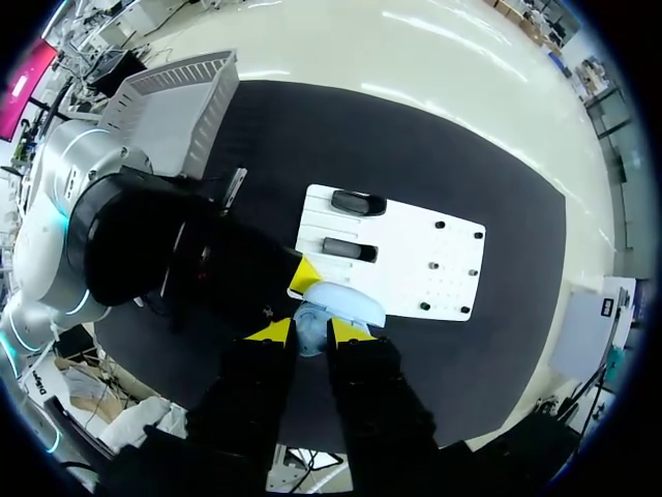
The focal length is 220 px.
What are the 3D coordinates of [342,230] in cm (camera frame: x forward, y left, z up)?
(29.2, -3.2, 1.5)

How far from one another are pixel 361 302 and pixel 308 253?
0.184 m

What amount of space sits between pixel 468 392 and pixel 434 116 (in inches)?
21.23

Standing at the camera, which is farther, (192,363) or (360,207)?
(192,363)

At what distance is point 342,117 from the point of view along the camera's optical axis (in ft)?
1.002

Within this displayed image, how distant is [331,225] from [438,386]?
13.62 inches

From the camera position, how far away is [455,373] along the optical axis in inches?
11.31

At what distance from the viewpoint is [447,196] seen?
0.298 meters

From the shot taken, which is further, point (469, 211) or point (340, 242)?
point (469, 211)

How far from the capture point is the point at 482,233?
27.9 cm

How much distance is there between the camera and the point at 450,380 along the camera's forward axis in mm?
287

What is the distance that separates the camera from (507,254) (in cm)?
29.3

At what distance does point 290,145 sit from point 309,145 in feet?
0.097

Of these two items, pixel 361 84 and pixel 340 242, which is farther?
pixel 361 84

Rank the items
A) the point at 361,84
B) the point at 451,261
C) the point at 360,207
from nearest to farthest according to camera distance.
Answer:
the point at 360,207 < the point at 451,261 < the point at 361,84

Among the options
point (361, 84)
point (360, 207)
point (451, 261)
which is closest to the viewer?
point (360, 207)

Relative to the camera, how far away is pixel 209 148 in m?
0.302

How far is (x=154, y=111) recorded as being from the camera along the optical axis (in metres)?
0.315

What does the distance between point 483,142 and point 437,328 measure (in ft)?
1.166

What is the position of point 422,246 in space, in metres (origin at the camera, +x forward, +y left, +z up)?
(0.289, -0.148, -0.007)

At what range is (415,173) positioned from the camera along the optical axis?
0.984 feet

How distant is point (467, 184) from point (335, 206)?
0.235 m

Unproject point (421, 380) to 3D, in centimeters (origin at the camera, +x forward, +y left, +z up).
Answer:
(28.8, -17.5, -23.7)
